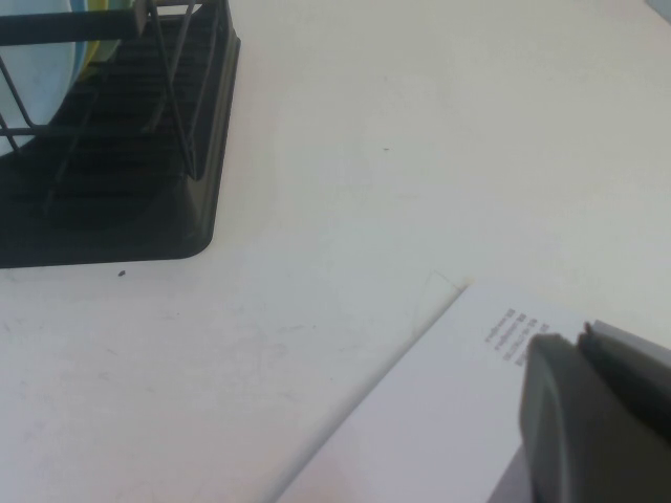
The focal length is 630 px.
Question: how much deeper in the frame is the spot at (456, 117) than the spot at (496, 197)
Round it. Tell me briefly.
Answer: 7 cm more distance.

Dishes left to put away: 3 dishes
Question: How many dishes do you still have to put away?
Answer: I have 3 dishes left to put away.

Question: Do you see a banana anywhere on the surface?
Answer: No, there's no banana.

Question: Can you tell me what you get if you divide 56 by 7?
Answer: Dividing 56 by 7 gives 8.

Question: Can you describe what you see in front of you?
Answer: I'm looking at a pale, mostly empty surface with a black rack at the upper left that has some dishes in it. A flat white item with a few lines of small print lies toward the lower right, partly behind my dark gripper.

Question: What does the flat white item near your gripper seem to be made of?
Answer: It seems to be made of paper or thin card.

Question: Need depth of the spot at (613, 124) from the camera. Round it. Answer in a sentence.
Answer: The spot at (613, 124) sits about 43 cm away.

Question: The white printed sheet located at (440, 418): more than 50 cm from the lens or not?
Answer: No

